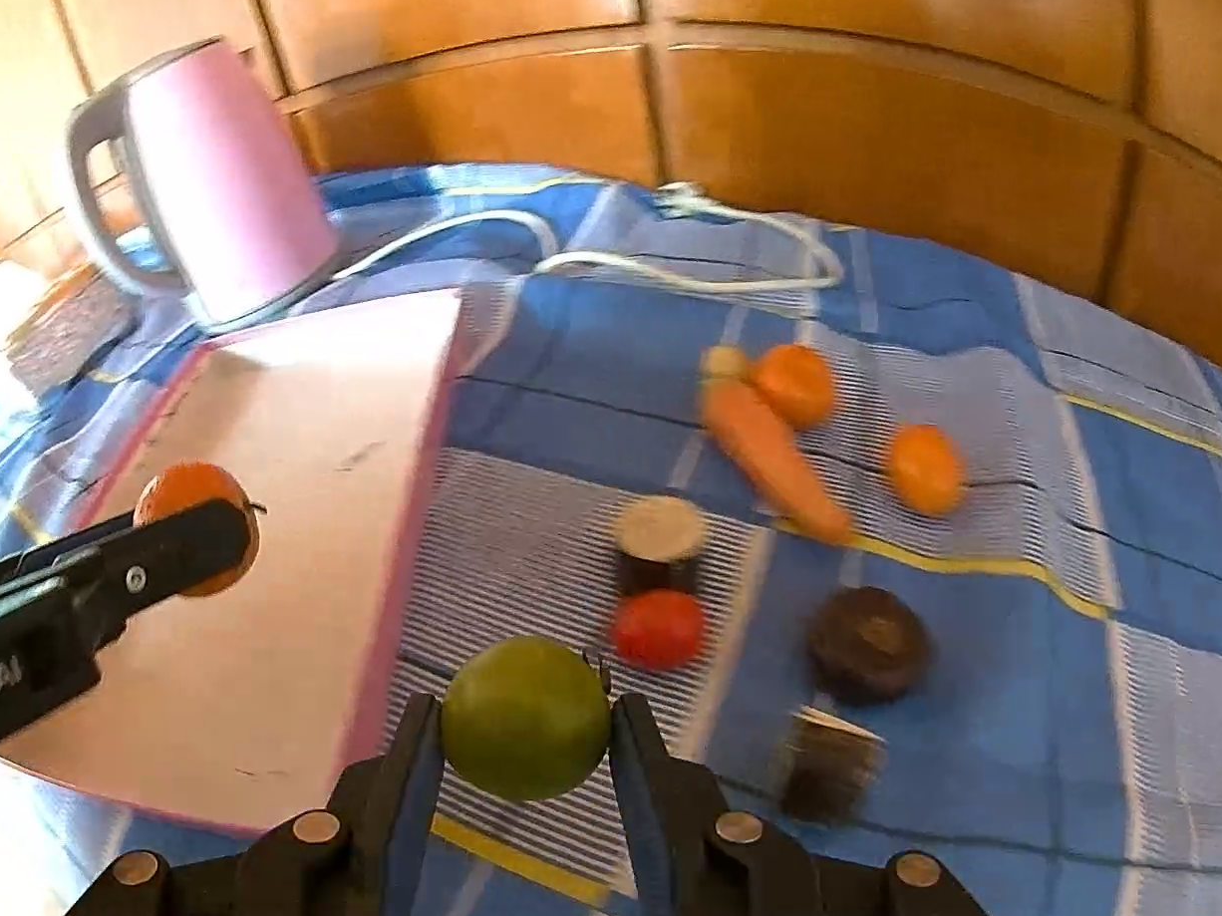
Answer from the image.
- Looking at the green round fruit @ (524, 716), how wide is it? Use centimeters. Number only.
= 3.2
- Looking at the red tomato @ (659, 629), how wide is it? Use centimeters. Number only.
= 3.1
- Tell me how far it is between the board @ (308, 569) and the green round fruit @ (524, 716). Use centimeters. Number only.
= 17.0
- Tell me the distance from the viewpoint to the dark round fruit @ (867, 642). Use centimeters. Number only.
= 16.7
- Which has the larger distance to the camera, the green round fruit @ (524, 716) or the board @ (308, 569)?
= board
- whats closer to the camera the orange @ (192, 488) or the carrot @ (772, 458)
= orange
